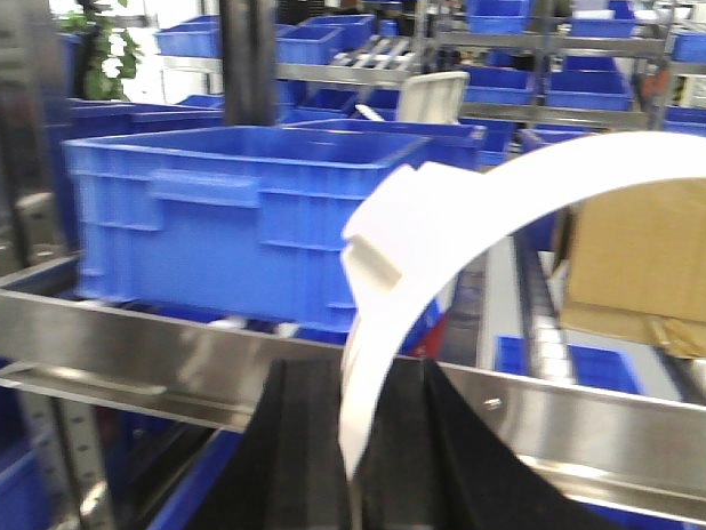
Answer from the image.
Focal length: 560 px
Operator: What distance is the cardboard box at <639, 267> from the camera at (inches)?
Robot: 23.2 inches.
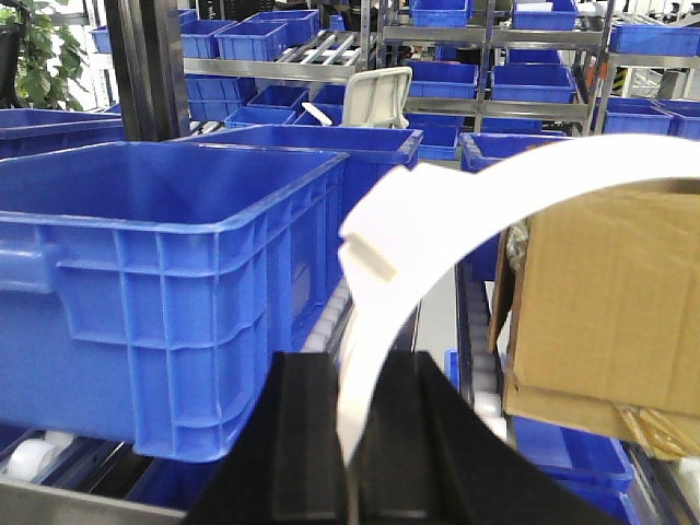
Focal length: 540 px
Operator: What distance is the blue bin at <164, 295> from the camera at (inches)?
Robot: 13.0 inches.
